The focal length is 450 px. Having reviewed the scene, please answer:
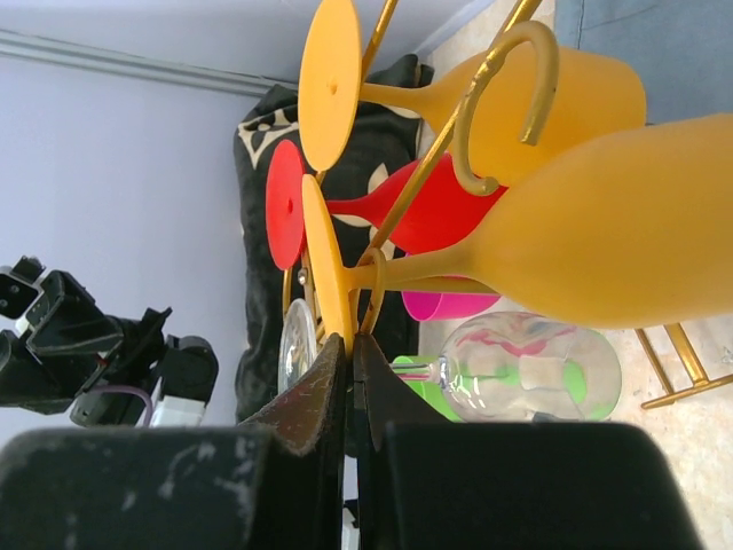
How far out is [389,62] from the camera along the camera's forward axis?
0.815m

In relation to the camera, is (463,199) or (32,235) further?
(32,235)

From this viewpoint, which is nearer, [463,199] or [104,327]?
[463,199]

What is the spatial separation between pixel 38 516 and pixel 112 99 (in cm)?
94.0

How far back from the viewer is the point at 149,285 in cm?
82.7

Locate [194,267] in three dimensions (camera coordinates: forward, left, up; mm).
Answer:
(858, 330, 21)

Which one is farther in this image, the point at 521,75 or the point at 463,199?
the point at 463,199

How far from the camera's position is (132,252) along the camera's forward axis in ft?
2.673

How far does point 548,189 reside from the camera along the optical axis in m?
0.120

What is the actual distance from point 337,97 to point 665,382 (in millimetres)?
373

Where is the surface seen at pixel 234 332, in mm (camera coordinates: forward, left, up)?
(892, 263, -108)

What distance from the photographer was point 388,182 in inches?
11.63

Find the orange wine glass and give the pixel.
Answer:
[620, 229]

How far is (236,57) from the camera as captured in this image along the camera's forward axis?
0.798 metres

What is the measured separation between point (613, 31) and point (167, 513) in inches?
19.90

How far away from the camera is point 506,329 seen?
0.244 m

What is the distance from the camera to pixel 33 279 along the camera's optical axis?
45.8 cm

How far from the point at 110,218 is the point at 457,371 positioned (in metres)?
0.773
